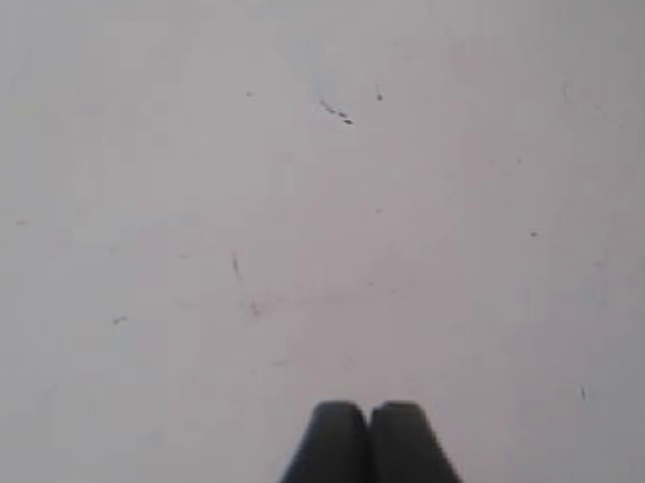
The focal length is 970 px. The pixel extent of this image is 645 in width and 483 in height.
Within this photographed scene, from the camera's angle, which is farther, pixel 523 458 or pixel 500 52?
pixel 500 52

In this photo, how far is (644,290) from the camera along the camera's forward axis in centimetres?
27.0

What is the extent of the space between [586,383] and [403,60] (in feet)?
0.437

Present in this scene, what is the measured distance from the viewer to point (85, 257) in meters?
0.270

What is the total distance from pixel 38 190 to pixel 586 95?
178mm

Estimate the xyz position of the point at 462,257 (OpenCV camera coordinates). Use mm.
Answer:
(40, 4, 275)

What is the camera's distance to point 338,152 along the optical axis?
0.300 metres

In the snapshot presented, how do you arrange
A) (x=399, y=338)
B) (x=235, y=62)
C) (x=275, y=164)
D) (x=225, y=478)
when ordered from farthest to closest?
1. (x=235, y=62)
2. (x=275, y=164)
3. (x=399, y=338)
4. (x=225, y=478)

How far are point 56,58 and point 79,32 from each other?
0.050 feet

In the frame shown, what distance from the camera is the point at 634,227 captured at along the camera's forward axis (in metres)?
0.285

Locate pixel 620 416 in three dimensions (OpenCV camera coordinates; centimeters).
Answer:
(7.5, 4.4, 24.4)

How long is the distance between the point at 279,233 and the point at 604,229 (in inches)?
3.77

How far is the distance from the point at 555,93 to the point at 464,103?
32 mm

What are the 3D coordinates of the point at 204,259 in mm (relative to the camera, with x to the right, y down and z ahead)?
(-33, 5, 272)

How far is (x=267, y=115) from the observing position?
0.309 m

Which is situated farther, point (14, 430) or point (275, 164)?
point (275, 164)

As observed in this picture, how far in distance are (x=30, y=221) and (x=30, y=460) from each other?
0.074 m

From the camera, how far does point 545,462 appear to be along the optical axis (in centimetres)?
23.5

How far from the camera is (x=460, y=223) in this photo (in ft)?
0.928

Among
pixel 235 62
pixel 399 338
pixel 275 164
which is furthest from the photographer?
pixel 235 62

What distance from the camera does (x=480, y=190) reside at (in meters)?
0.292

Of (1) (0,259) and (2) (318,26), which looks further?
(2) (318,26)

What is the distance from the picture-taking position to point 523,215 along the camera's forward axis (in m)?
0.286
